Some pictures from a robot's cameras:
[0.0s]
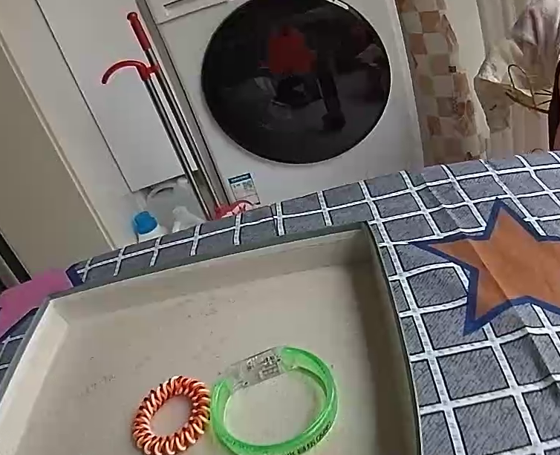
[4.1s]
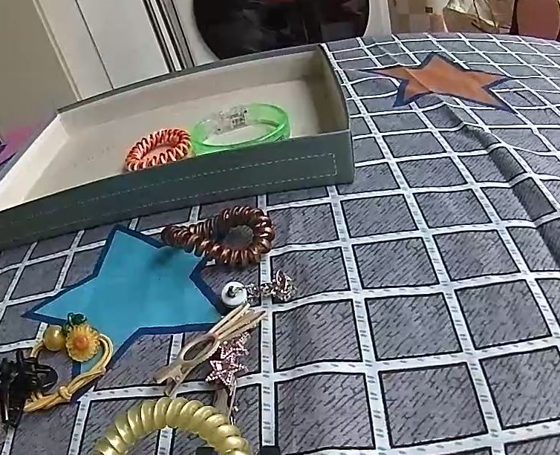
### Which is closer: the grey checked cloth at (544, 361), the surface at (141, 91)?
Pretty sure it's the grey checked cloth at (544, 361).

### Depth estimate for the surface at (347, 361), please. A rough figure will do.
It's 18 centimeters away.

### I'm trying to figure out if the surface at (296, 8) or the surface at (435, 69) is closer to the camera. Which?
The surface at (435, 69) is nearer the lens.

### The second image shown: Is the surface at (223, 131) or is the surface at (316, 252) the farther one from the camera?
That would be the surface at (223, 131).

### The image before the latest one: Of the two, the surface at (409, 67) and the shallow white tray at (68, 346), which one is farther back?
I'd go with the surface at (409, 67).

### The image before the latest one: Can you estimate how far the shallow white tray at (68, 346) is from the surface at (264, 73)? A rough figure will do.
It comes to 96 centimeters.

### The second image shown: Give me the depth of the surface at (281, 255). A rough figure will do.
24 centimeters or so.

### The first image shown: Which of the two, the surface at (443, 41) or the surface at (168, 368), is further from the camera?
The surface at (443, 41) is more distant.

